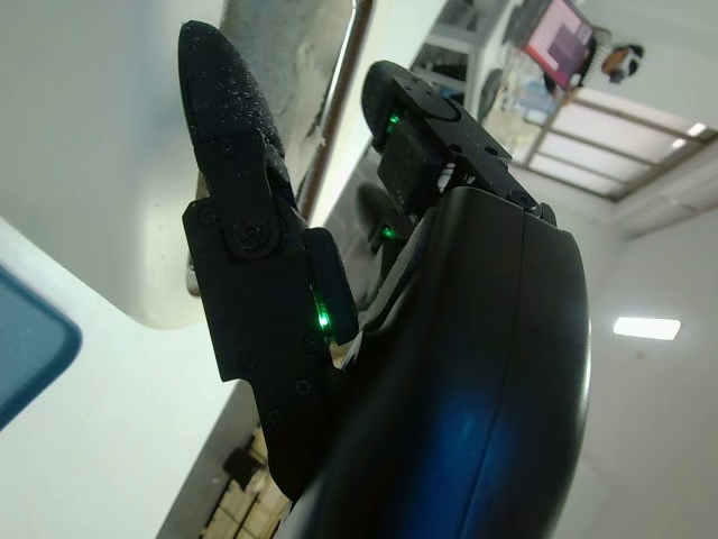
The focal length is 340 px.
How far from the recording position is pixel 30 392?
29.0 centimetres

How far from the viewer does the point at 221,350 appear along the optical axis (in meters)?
0.066
